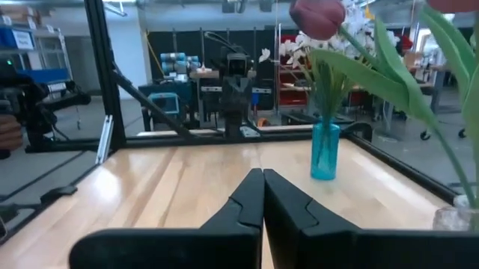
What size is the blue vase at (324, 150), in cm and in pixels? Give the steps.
Actual size ≈ 11.8 cm
Edges: (322, 179), (327, 124)
Size in pixels = √((327 - 322)² + (179 - 124)²) = 55 px
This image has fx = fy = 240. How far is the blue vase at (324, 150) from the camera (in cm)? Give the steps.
Depth = focal length × actual size / size in pixels = 240 × 11.8 / 55 = 51.5 cm
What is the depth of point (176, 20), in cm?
459.1
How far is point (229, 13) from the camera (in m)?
4.471
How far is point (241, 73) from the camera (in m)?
0.597
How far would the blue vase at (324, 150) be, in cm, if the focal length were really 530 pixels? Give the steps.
Depth = focal length × actual size / size in pixels = 530 × 11.8 / 55 = 113.7 cm
